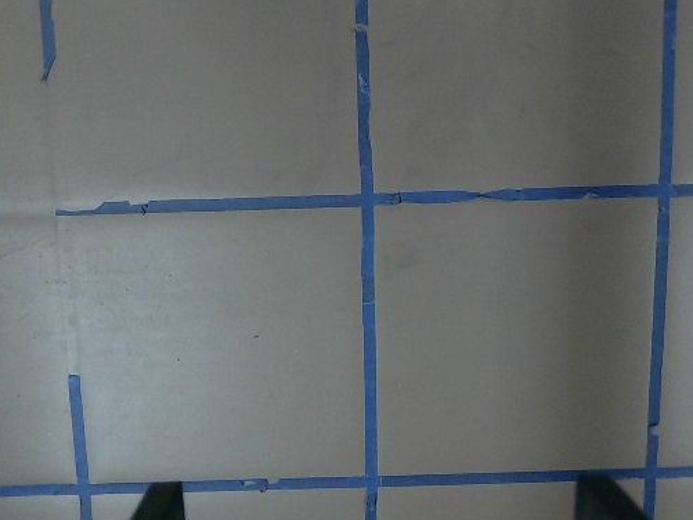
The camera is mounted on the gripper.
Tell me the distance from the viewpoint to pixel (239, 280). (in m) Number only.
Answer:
0.524
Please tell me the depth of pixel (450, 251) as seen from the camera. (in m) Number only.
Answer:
0.525
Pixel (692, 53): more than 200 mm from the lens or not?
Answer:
Yes.
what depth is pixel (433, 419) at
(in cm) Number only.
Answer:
54.5
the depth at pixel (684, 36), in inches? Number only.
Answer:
19.9
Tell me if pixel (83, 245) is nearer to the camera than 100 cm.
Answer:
Yes.
